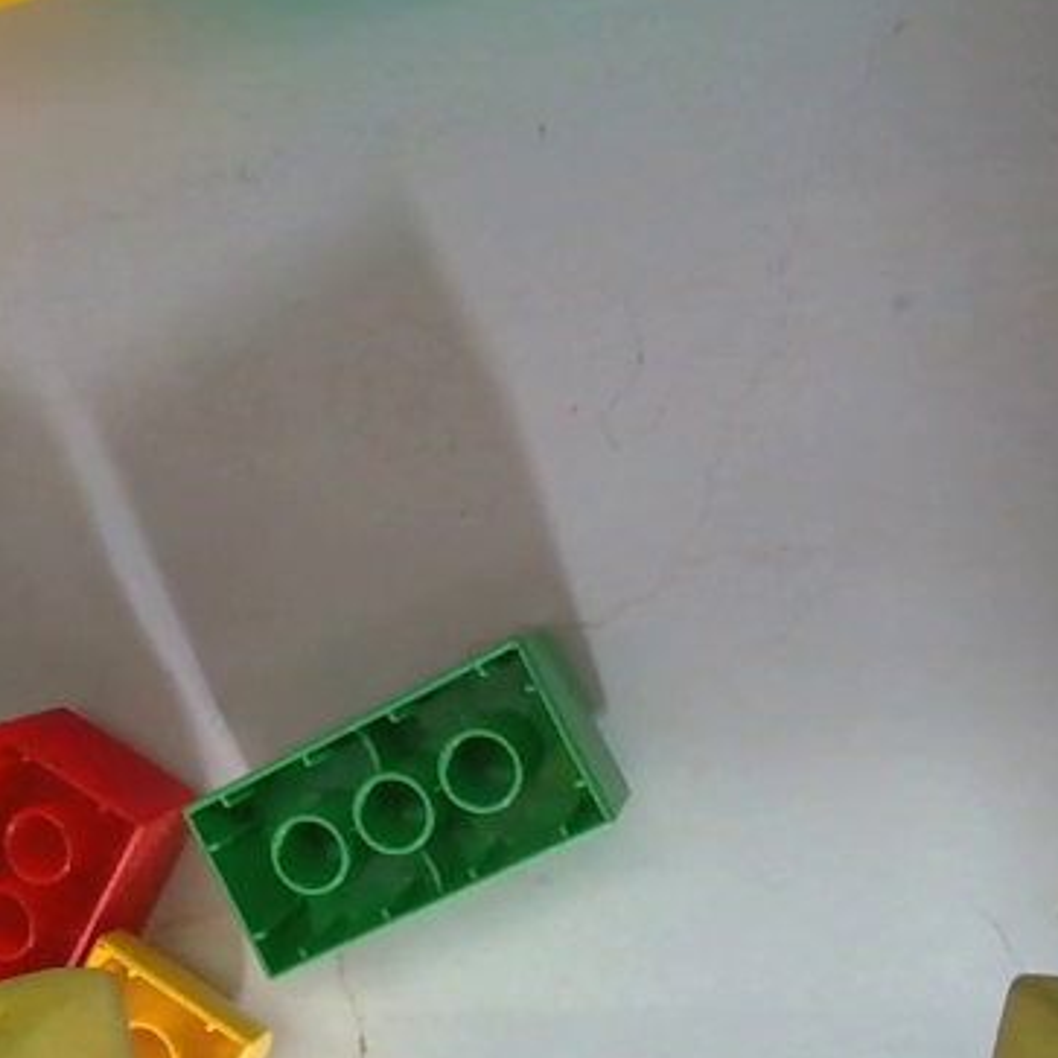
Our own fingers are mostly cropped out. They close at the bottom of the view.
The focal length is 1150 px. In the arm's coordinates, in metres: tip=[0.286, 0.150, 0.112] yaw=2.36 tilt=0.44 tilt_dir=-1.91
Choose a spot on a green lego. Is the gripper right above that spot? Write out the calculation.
Green lego: pixel (485, 767)
Going straight down, the gripper lands at: (678, 780)
Error right in the picture ≈ -0.029 m
Error up in the picture ≈ 0.004 m
Picture right, in the arm's axes = (cos(yaw), sin(yaw)) = (cos(2.36), sin(2.36)) = (-0.710, 0.704)
Picture up, in the arm's axes = (-sin(yaw), cos(yaw)) = (-0.704, -0.710)
Move = error right * picture right + error up * picture up = -0.029 * (-0.710, 0.704) + 0.004 * (-0.704, -0.710) = (0.018, -0.023) m
New position = tip + move = (0.286, 0.150) + (0.018, -0.023) = (0.304, 0.127) m
Length of the move = sqrt(0.018^2 + (-0.023)^2) = 0.029 m
Lined up (within 0.02 m)? 0.029 >= 0.02, so no
